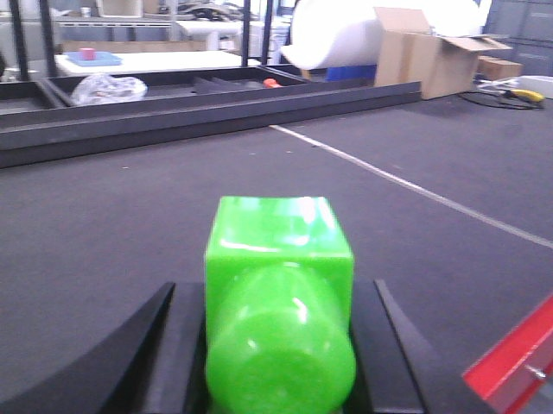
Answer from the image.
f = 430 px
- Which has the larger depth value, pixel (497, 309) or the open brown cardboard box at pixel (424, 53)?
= open brown cardboard box at pixel (424, 53)
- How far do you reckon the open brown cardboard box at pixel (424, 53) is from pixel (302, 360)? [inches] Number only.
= 65.3
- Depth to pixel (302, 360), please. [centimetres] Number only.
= 8.3
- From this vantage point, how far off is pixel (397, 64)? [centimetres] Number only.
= 165.3
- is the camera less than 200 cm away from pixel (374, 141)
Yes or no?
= Yes.
